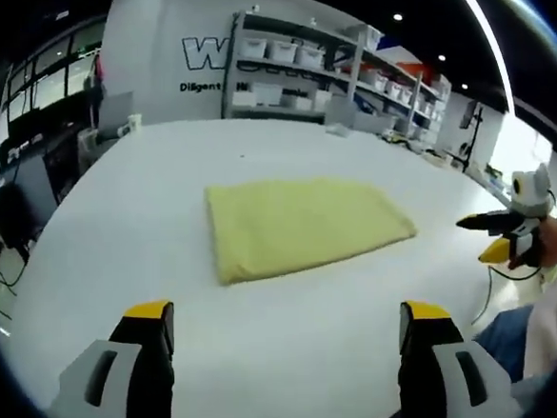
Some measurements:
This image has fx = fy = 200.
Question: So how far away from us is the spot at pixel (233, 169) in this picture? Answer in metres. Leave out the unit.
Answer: 0.451

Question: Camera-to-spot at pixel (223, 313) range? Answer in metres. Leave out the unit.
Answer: 0.178

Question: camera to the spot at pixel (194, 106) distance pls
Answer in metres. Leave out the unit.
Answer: 2.207

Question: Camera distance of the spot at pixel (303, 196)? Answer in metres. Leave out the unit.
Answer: 0.386

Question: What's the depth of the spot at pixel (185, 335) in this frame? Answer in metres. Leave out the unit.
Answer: 0.149

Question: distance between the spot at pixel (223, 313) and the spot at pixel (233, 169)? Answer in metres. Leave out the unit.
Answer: 0.338

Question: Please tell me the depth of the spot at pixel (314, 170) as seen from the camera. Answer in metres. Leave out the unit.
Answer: 0.511

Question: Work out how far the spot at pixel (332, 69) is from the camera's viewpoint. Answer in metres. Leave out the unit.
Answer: 2.484

